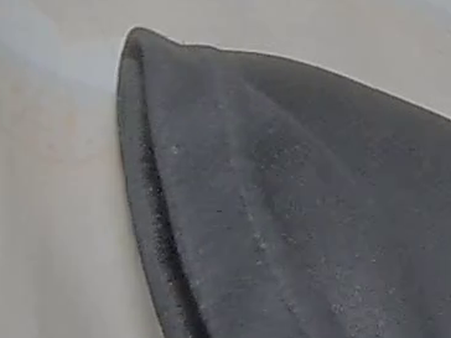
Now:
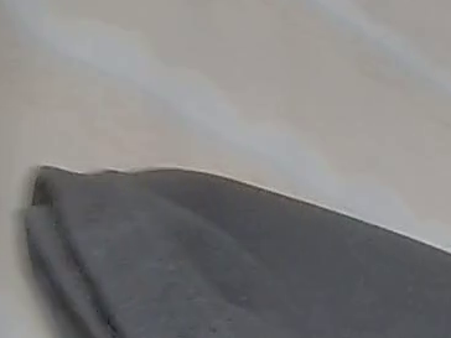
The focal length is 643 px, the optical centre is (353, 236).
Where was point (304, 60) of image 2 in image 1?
[364, 44]
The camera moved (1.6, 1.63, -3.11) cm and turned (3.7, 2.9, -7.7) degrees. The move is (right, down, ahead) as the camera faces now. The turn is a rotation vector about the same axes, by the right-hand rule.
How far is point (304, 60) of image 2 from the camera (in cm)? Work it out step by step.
Same point in image 1: (364, 44)
Lens distortion: too large to triangulate
Depth by eye ≈ 19.7 cm
